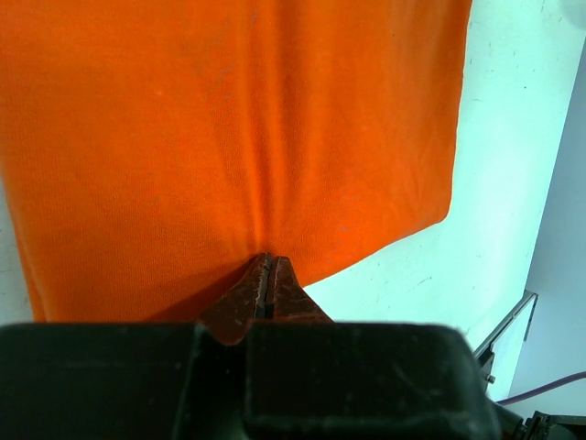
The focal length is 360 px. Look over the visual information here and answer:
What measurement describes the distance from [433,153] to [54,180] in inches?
8.18

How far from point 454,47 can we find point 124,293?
0.217 m

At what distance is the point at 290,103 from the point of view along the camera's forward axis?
13.9 centimetres

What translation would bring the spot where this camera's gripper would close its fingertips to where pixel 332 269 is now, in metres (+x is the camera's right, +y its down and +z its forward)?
(0.029, 0.007, 0.034)

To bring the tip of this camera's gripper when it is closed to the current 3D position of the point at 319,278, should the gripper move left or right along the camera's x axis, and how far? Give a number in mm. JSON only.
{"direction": "right", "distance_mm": 22}

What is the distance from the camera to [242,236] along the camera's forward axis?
13.6cm

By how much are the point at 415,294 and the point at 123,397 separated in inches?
10.55

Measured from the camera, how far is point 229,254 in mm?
134

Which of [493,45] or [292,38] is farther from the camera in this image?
[493,45]

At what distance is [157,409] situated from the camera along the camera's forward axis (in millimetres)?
32

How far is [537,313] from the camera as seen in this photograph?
604mm

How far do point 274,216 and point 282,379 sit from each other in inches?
4.57

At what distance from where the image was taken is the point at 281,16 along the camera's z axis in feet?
0.414

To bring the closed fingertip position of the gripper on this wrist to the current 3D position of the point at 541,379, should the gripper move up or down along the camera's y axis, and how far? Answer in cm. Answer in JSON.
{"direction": "down", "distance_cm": 25.9}

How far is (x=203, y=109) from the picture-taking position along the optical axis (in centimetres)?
11.4

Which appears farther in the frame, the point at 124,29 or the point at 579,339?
the point at 579,339

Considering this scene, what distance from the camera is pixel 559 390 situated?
60.5cm

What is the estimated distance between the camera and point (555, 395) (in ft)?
2.010

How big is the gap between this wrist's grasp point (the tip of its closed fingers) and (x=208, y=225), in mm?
36

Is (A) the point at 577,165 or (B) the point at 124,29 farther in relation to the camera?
(A) the point at 577,165

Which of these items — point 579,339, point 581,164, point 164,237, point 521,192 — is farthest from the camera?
point 579,339

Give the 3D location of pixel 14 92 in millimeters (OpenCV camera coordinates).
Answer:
(-63, -30, 82)

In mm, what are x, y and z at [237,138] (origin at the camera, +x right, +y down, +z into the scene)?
(-17, -30, 126)

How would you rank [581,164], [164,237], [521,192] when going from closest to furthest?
[164,237] < [521,192] < [581,164]

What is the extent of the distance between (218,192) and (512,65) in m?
0.289

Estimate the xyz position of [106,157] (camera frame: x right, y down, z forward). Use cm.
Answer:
(-5.0, -1.8, 9.9)

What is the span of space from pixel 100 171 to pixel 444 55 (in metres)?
0.196
